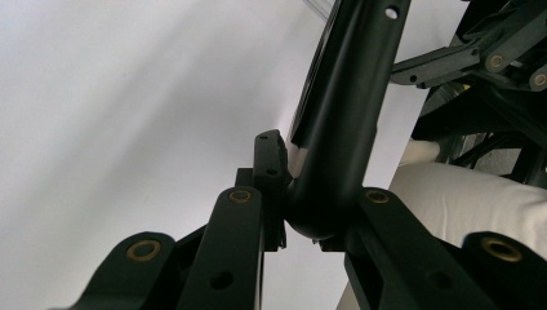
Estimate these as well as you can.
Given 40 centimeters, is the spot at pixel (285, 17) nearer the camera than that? Yes
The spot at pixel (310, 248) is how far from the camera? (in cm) That's 25.6 centimeters.
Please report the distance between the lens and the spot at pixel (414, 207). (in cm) That's 32.9 centimeters.
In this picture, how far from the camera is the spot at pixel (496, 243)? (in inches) Roughly 2.4 inches.
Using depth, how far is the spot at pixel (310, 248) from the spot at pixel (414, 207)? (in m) I get 0.153 meters.
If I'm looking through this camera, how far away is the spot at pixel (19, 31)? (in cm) Roughly 17.8 centimeters.
